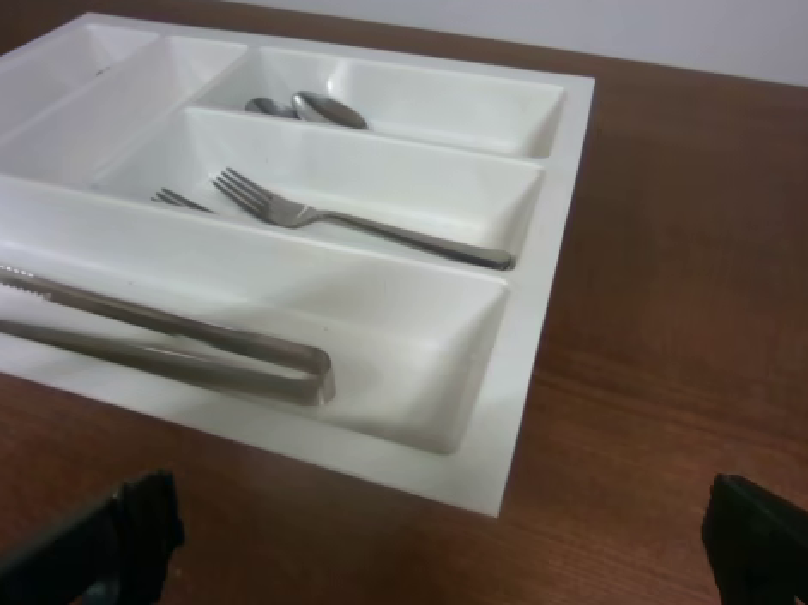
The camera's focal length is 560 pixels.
Only counting the approach direction, the metal utensil at x=319, y=108 is forward of the fingertip plane by 360 mm.
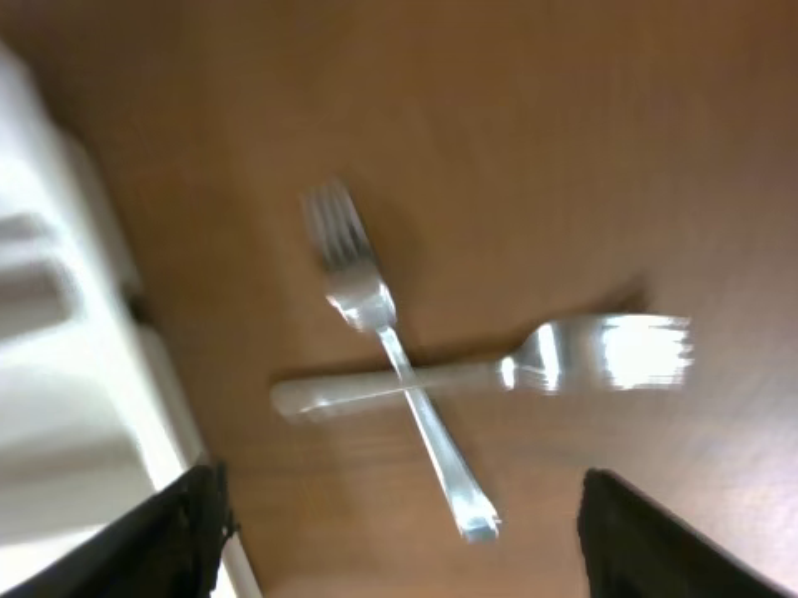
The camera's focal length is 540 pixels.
Only counting the approach direction, the metal utensil at x=622, y=351 is forward of the fingertip plane by 134 mm.
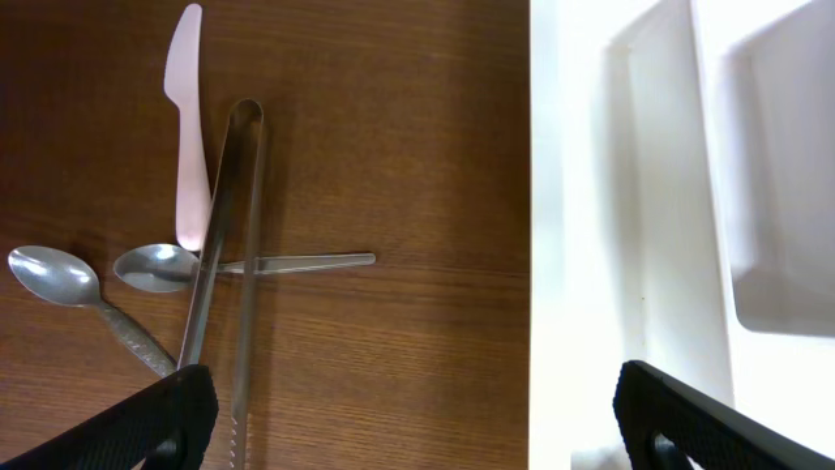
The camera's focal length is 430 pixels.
Only counting the approach direction, the spoon at x=56, y=276 is forward of the fingertip plane by 121 mm.
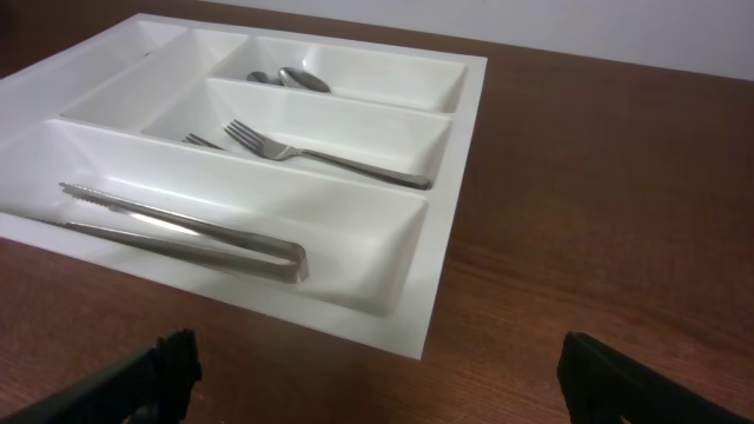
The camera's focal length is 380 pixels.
Only counting the approach direction, the metal utensil at x=297, y=78 is forward of the fingertip plane by 359 mm.
